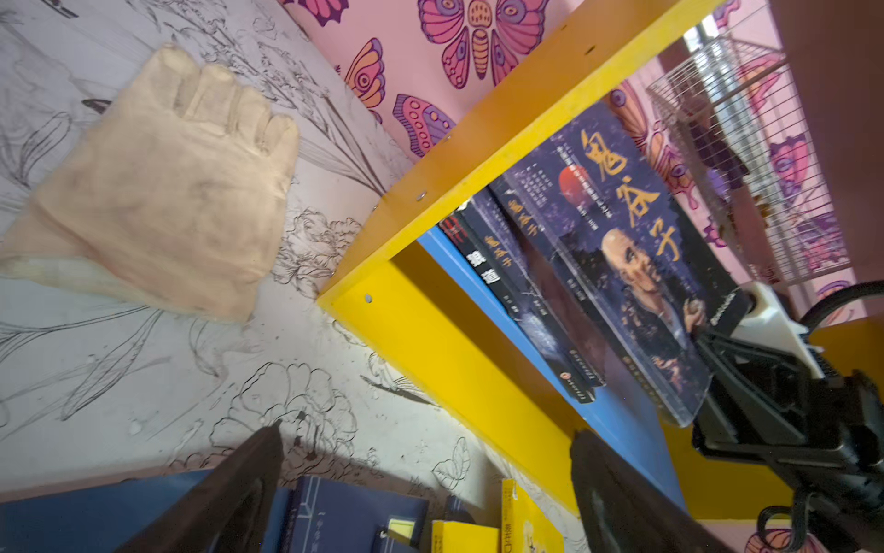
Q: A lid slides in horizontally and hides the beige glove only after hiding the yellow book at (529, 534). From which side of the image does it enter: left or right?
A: right
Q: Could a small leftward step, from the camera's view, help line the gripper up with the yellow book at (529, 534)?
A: no
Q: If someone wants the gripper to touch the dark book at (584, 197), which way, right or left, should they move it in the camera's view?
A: right
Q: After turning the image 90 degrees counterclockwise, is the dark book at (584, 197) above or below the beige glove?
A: above
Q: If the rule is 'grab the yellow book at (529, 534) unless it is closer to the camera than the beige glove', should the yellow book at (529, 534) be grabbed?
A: yes
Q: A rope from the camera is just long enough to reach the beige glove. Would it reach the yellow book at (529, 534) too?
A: no
